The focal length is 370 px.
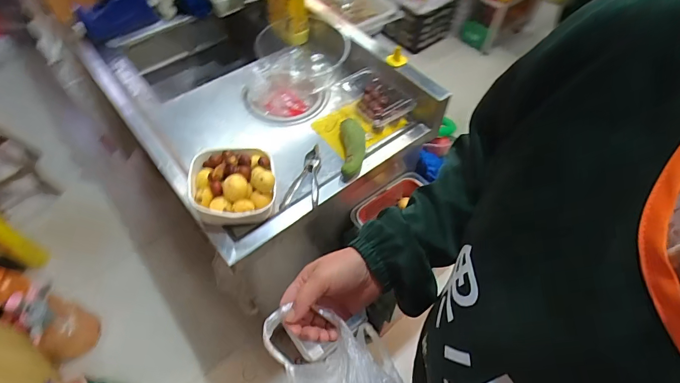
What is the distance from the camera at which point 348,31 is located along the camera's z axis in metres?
1.046

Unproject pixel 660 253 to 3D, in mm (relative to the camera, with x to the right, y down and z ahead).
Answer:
(159, 31, 185)

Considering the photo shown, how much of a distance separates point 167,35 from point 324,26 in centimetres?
50.6

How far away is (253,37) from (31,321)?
1.121m

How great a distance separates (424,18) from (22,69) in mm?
2166

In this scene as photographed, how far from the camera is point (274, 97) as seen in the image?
0.947 m

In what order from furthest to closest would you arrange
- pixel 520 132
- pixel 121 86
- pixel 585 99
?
pixel 121 86 → pixel 520 132 → pixel 585 99

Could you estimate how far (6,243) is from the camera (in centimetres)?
131.5

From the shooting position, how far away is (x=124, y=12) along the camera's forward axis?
1002 millimetres

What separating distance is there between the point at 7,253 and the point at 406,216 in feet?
5.066

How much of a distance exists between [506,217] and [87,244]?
1.813 metres

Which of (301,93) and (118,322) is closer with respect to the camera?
(301,93)

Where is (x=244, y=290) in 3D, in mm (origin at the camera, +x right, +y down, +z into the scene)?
(-284, 294, 1112)

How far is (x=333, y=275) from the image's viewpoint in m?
0.401

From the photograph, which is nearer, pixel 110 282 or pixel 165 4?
pixel 165 4

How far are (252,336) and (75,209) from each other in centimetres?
100.2

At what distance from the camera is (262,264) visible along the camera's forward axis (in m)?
1.074

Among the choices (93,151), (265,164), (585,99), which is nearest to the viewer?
(585,99)

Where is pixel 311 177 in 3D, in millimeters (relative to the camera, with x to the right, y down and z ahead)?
(-64, -31, 824)

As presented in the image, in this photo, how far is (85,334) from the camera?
1252mm

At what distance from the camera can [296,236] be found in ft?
3.383

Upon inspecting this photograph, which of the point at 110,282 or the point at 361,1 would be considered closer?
the point at 361,1

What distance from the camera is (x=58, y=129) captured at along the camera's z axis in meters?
1.832
